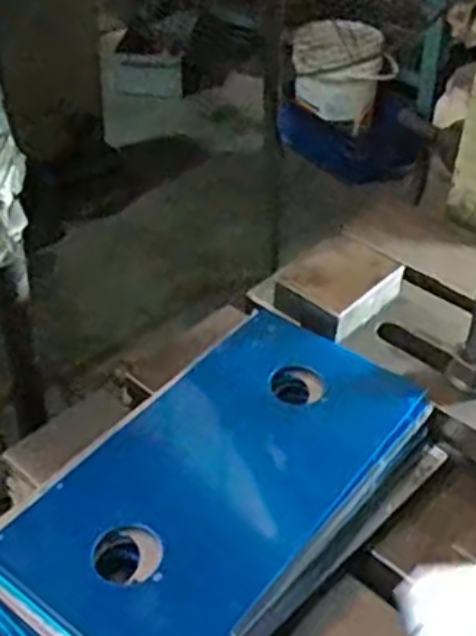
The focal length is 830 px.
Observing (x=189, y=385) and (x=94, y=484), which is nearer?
(x=94, y=484)

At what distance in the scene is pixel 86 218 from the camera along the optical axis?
7.318 ft

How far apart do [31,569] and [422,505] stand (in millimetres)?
262

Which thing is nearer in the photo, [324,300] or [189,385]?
[189,385]

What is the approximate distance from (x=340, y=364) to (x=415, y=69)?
2202 millimetres

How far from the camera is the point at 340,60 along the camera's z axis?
259.9 centimetres

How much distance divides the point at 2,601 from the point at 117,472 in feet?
0.315

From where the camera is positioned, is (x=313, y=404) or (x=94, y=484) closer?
(x=94, y=484)

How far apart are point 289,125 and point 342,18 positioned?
371 millimetres

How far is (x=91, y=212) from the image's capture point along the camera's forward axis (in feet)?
7.280

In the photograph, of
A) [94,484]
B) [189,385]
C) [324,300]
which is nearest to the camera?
[94,484]

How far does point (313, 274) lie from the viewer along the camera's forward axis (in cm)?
67.2

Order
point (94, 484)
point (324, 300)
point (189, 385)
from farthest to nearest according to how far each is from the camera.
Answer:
point (324, 300), point (189, 385), point (94, 484)

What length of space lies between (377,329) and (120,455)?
0.238 metres

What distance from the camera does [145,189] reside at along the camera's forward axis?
7.091 ft

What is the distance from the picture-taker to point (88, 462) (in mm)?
535

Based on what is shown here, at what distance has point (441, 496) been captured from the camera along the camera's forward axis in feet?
1.928

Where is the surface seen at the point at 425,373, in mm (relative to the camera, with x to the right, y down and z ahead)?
(142, 40, 621)

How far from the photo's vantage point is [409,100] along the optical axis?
2.693 metres

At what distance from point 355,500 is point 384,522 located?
3.8 cm

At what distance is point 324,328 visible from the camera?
645mm

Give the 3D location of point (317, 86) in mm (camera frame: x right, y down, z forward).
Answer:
(248, -717, 2495)

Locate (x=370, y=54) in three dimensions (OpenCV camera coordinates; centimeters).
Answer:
(42.3, -84.2, 255.8)
